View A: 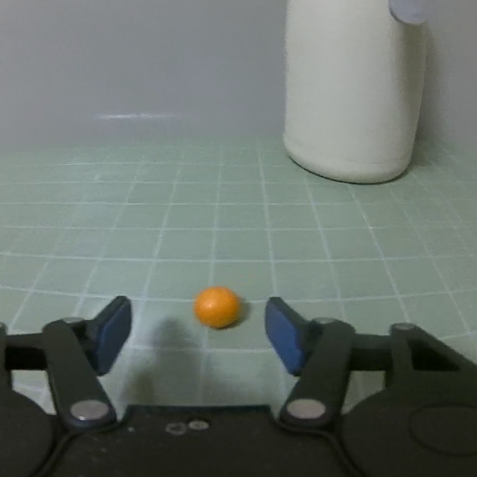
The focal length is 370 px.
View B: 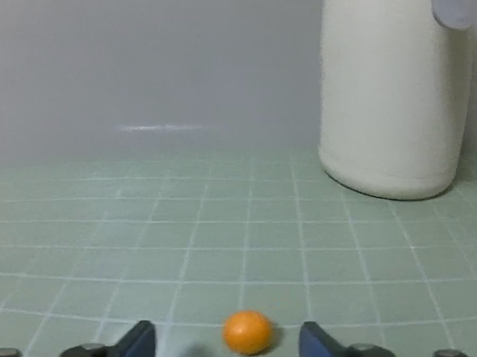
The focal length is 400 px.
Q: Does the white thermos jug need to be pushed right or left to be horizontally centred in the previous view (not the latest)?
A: left
